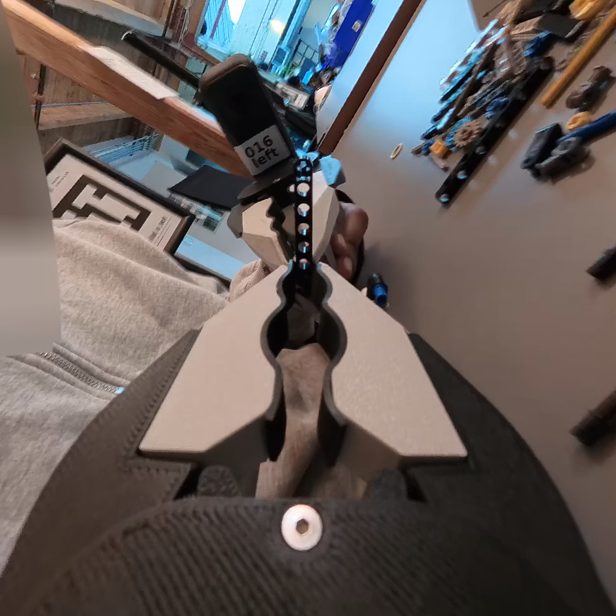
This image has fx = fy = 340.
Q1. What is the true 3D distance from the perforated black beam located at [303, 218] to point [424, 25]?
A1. 22.6 inches

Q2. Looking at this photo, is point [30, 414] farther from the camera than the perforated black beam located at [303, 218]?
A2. yes

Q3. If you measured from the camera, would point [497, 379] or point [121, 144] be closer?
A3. point [497, 379]

